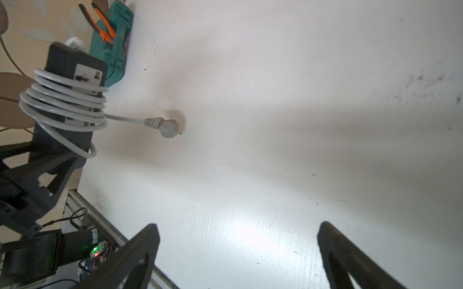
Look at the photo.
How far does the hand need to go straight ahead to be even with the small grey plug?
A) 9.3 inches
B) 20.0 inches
A)

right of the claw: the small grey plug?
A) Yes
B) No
B)

